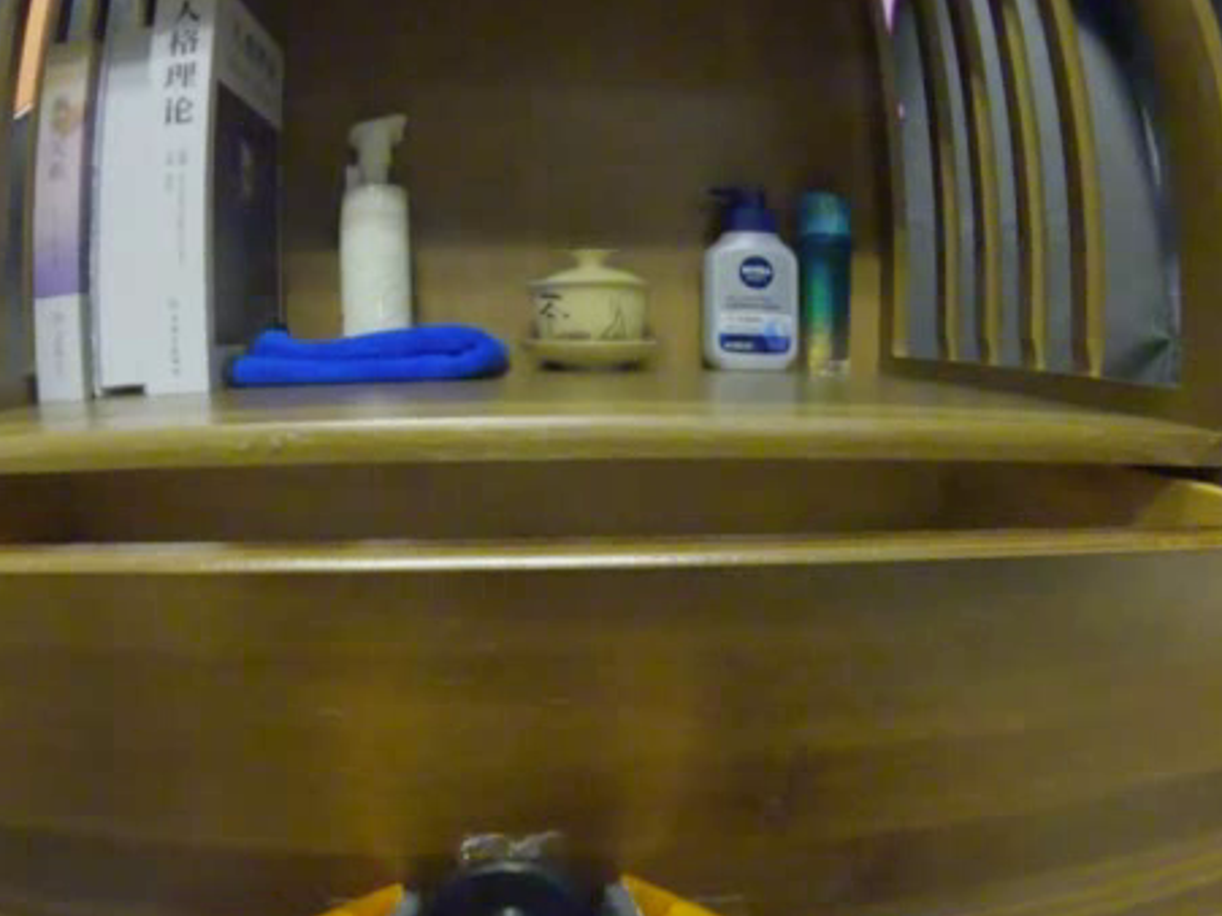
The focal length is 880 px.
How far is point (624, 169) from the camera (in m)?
0.541
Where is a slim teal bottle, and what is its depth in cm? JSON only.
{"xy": [825, 283], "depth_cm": 54.6}
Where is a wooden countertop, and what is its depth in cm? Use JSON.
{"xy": [505, 426], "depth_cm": 24.5}
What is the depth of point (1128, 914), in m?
0.161
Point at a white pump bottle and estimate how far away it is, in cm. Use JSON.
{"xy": [377, 237], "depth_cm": 50.8}
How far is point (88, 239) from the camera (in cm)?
39.6
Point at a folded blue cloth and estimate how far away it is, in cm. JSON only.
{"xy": [369, 356], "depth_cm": 43.6}
